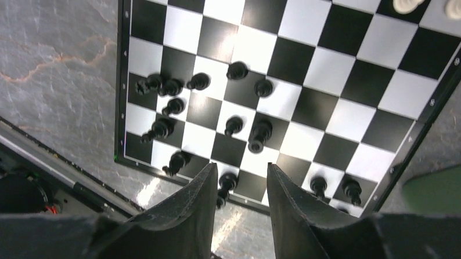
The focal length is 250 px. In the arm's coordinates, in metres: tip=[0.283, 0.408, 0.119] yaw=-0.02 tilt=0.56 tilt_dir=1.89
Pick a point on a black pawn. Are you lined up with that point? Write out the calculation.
Black pawn: at (260, 135)
Going straight down, the gripper lands at: (260, 129)
Offset right in the picture ≈ 0.001 m
Offset up in the picture ≈ -0.005 m
Picture right, in the arm's axes = (cos(yaw), sin(yaw)) = (cos(-0.02), sin(-0.02)) = (1.000, -0.020)
Picture up, in the arm's axes = (-sin(yaw), cos(yaw)) = (0.020, 1.000)
Move = offset right × picture right + offset up × picture up = 0.001 × (1.000, -0.020) + (-0.005) × (0.020, 1.000) = (0.001, -0.005) m
New position = tip + move = (0.283, 0.408) + (0.001, -0.005) = (0.284, 0.403) m
Length of the move = √(0.001² + (-0.005)²) = 0.005 m
Lined up (within 0.02 m)? 0.005 < 0.02, so yes
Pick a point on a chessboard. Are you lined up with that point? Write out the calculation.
Chessboard: at (356, 66)
Going straight down, the gripper lands at: (260, 129)
Offset right in the picture ≈ 0.074 m
Offset up in the picture ≈ 0.053 m
Picture right, in the arm's axes = (cos(yaw), sin(yaw)) = (cos(-0.02), sin(-0.02)) = (1.000, -0.020)
Picture up, in the arm's axes = (-sin(yaw), cos(yaw)) = (0.020, 1.000)
Move = offset right × picture right + offset up × picture up = 0.074 × (1.000, -0.020) + 0.053 × (0.020, 1.000) = (0.075, 0.052) m
New position = tip + move = (0.283, 0.408) + (0.075, 0.052) = (0.358, 0.460) m
Length of the move = √(0.075² + 0.052²) = 0.091 m
Lined up (within 0.02 m)? 0.091 ≥ 0.02, so no
